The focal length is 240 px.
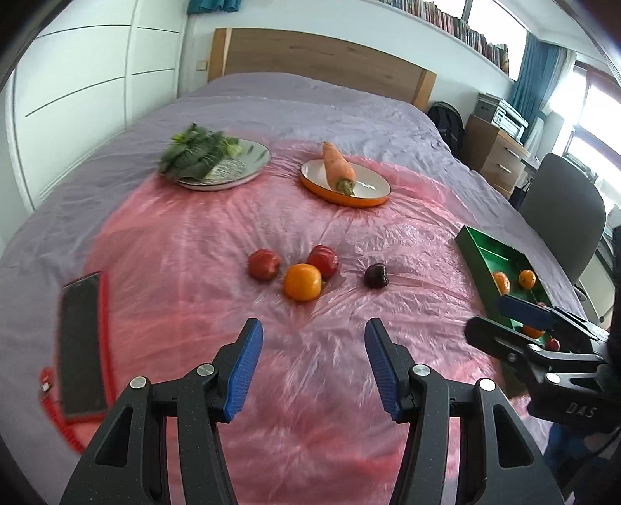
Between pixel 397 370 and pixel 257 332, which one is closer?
pixel 397 370

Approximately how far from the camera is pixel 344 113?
2.934ft

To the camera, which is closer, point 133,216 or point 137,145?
point 133,216

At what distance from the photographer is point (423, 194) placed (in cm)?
44.8

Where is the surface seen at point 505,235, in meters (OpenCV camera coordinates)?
(0.508, -0.071, 0.469)

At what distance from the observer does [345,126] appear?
29.46 inches

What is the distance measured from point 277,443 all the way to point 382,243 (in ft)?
0.833

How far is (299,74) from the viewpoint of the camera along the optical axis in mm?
1189

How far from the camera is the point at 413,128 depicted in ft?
3.422

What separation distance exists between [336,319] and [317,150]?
396mm

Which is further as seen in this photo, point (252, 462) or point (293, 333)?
point (293, 333)

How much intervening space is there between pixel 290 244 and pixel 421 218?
0.823ft

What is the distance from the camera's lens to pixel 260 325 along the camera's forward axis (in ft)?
0.393

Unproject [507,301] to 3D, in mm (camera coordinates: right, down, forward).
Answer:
(169, 33, 152)

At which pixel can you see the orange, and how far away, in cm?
(303, 282), 22.6 cm

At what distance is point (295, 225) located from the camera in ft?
0.997

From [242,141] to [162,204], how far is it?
24.9 centimetres

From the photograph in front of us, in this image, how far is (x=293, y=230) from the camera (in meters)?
0.294
